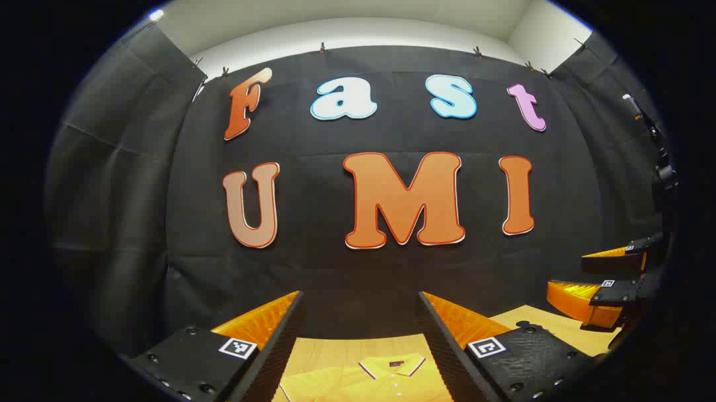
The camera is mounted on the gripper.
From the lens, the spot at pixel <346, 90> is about 708 mm away.
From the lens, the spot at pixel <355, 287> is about 614 mm away.
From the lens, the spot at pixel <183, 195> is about 635 mm away.
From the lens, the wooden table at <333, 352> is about 505 mm away.
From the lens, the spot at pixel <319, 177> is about 649 mm away.
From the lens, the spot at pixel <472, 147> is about 642 mm away.
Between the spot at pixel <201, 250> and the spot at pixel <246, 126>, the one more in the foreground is the spot at pixel <201, 250>.
